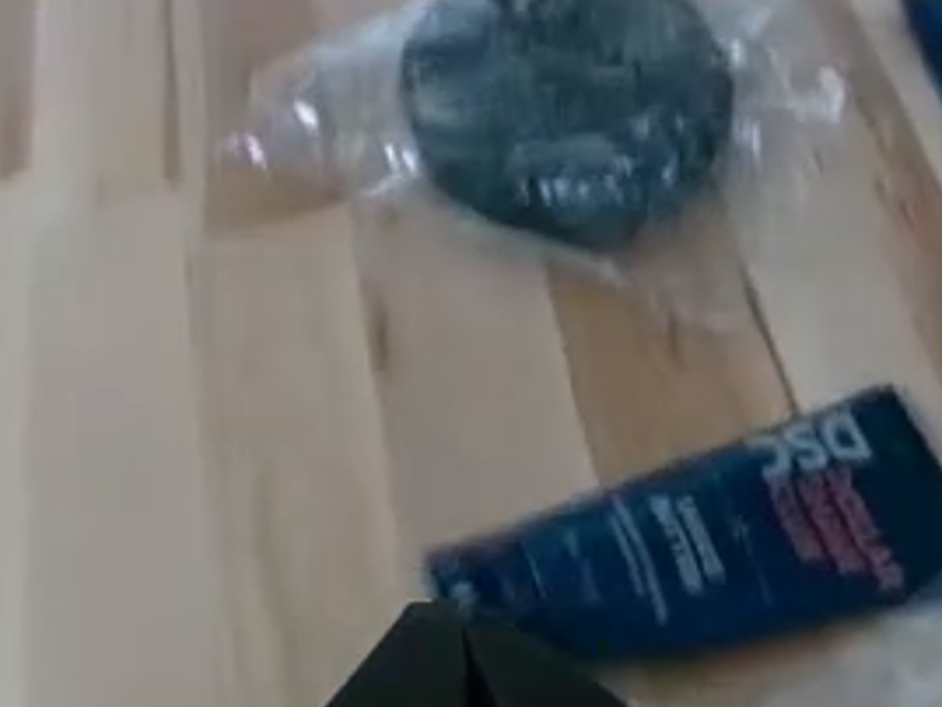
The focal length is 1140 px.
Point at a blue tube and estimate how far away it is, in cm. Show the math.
Pixel: (793, 530)
Edges: (689, 464), (732, 644)
Size in the image = sqrt((732 - 689)^2 + (644 - 464)^2) = 185 px
True size: about 3.5 cm
Distance from the camera = focal length * true size / size in the image = 1140 * 3.5 / 185 = 21.6 cm
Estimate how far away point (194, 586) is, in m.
0.255
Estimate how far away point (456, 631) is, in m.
0.099
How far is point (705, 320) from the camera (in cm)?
24.8
